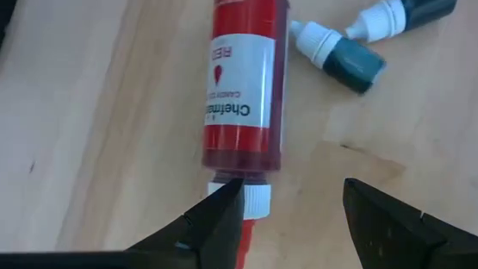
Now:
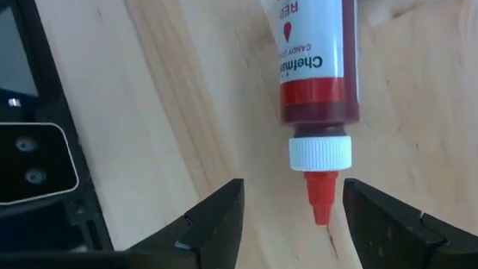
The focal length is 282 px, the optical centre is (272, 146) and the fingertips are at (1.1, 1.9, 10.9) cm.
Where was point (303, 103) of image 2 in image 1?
[225, 148]
